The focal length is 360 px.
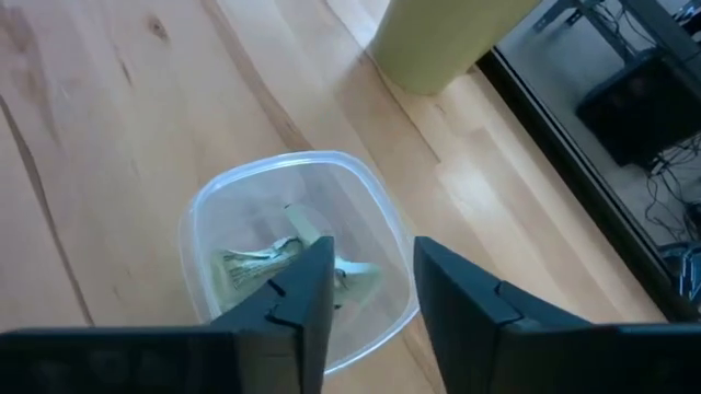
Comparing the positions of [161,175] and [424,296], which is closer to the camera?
[424,296]

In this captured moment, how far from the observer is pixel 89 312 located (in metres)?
0.146

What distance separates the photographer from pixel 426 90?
294mm

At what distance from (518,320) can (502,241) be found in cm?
21.9

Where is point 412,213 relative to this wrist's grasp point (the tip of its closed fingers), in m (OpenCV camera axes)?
(0.032, -0.006, 0.130)

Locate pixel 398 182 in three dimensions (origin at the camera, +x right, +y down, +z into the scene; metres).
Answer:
(0.034, -0.009, 0.247)

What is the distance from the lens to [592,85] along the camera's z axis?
247.0cm

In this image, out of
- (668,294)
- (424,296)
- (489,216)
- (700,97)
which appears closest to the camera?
(424,296)

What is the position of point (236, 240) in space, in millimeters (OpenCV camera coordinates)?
(-58, 23, 183)

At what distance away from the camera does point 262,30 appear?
10.18 inches

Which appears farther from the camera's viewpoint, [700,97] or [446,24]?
[700,97]

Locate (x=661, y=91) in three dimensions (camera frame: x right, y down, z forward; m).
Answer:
(1.774, -0.587, 2.002)

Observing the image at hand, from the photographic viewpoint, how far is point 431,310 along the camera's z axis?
93mm

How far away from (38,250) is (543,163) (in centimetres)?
36.6

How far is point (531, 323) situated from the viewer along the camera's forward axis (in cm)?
6.0

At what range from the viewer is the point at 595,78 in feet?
8.320

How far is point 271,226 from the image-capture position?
193 mm

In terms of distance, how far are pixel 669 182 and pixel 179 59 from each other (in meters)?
3.188

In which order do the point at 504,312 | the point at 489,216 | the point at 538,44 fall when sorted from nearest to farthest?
the point at 504,312 < the point at 489,216 < the point at 538,44

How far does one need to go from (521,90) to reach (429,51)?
0.426 ft

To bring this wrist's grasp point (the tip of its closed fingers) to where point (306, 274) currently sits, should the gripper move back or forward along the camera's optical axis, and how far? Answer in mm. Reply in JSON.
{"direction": "back", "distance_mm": 31}

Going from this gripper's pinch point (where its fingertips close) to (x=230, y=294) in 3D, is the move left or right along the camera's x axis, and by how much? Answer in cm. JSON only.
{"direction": "left", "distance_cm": 6.0}

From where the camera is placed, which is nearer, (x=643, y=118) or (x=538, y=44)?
(x=643, y=118)

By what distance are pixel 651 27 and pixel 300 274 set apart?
9.553ft

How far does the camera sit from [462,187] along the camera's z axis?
271 millimetres

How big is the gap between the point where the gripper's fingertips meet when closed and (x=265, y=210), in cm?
9.8

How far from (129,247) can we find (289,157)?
0.283ft
